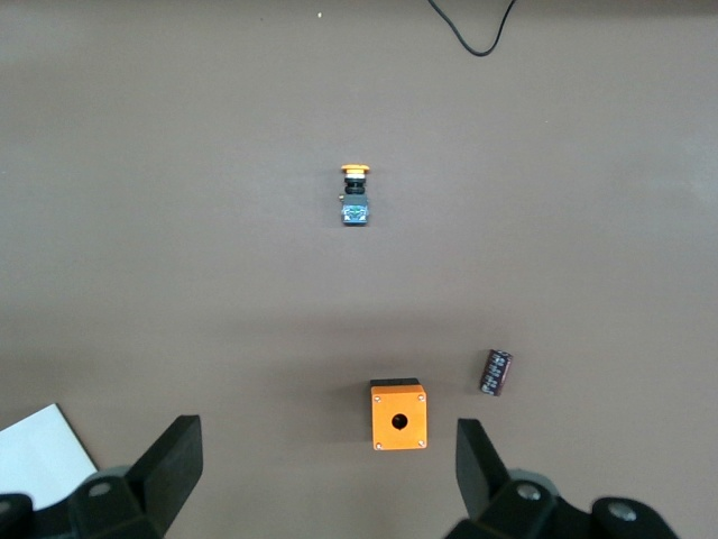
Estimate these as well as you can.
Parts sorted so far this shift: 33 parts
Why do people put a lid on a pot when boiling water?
A lid traps heat and steam, so the water boils faster.

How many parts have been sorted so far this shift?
33 parts have been sorted so far this shift.

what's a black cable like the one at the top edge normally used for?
Carrying power or signals

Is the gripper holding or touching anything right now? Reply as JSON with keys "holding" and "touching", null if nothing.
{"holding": null, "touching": null}

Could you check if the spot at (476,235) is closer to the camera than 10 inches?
No

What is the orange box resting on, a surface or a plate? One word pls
Surface

